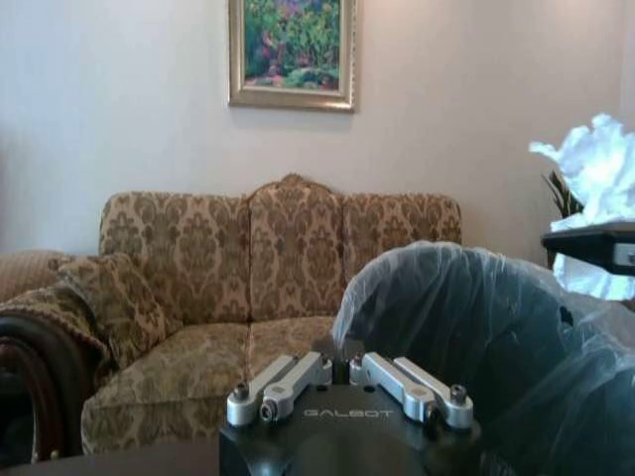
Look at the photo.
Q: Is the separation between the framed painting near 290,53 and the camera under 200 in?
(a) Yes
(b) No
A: (a) Yes
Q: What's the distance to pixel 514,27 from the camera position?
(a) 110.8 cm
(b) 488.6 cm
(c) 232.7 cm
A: (c) 232.7 cm
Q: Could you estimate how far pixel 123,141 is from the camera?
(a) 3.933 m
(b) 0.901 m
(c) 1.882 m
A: (c) 1.882 m
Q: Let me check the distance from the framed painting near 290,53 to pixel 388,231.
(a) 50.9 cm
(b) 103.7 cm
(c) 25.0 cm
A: (b) 103.7 cm
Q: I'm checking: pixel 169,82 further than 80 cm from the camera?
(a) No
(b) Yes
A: (b) Yes
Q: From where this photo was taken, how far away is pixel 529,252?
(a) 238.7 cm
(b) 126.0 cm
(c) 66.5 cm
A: (a) 238.7 cm
